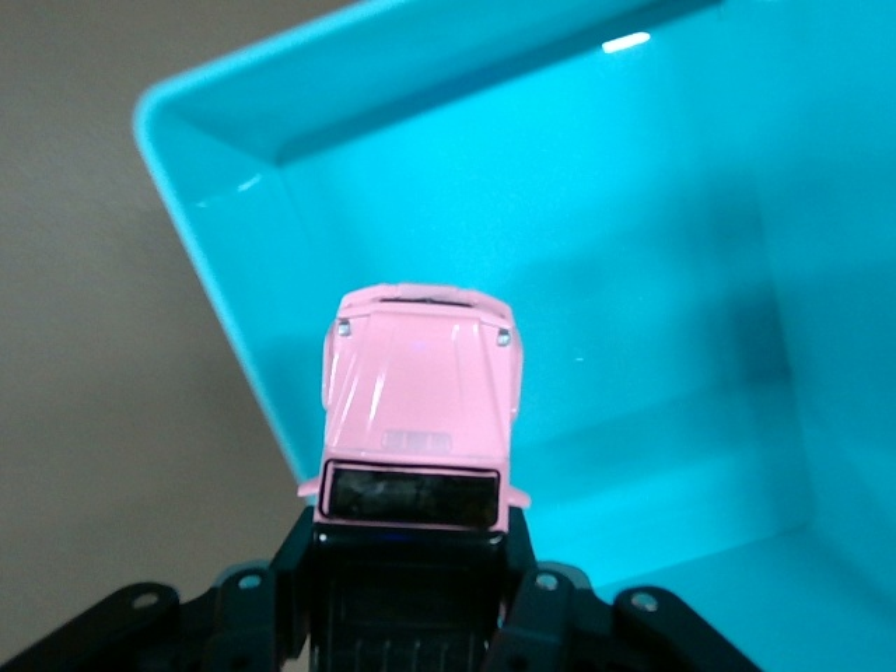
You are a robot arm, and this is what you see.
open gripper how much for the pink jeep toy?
4.7 cm
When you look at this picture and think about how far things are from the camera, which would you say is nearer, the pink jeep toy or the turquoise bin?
the pink jeep toy
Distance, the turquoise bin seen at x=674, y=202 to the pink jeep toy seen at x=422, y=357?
19.7 cm
